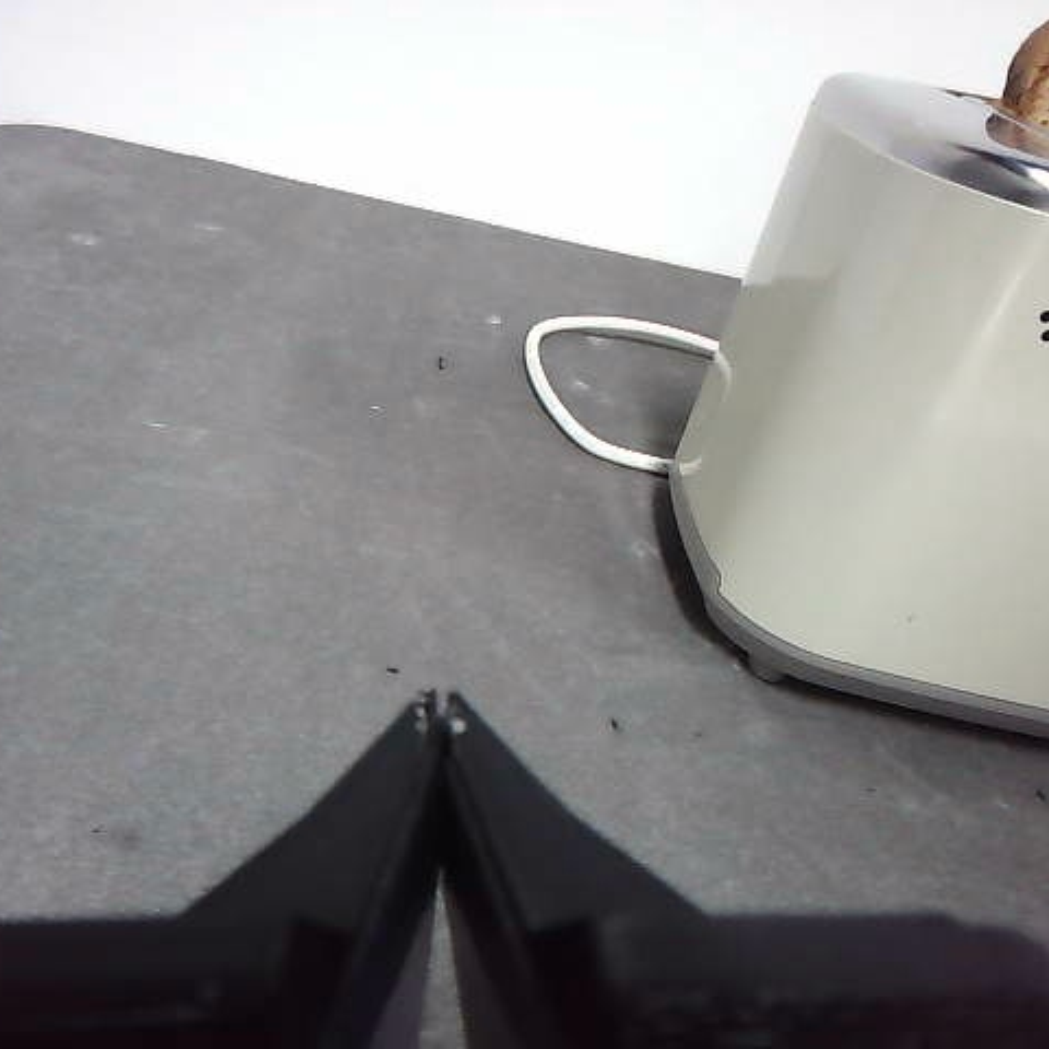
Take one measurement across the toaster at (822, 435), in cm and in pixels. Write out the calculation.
Physical size ≈ 20.4 cm
Opposite edges: (822, 86), (822, 687)
Apparent size = 687 − 86 = 601 px
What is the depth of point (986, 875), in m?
0.293
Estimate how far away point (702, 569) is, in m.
0.360
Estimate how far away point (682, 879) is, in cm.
26.9
